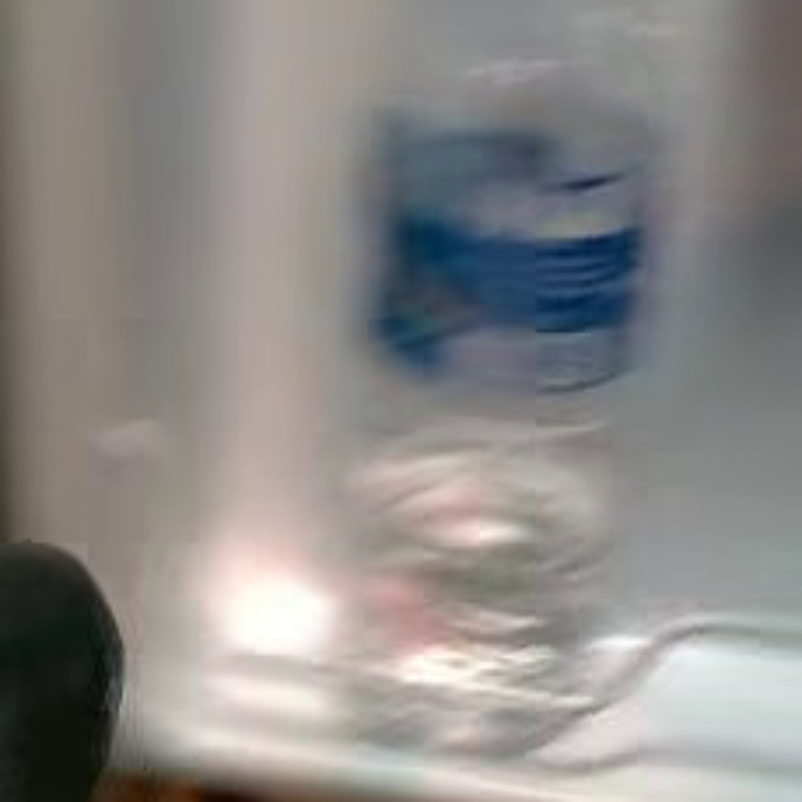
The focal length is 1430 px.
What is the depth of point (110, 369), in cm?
34.9
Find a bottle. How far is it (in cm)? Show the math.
Position in the image: (513, 169)
Opposite edges: (376, 241), (641, 264)
Size in the image = sqrt((641 - 376)^2 + (264 - 241)^2) = 266 px
Physical size ≈ 5.8 cm
Depth = focal length * physical size / size in the image = 1430 * 5.8 / 266 = 31.2 cm
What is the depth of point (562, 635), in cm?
36.4
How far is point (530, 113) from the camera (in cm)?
30.5
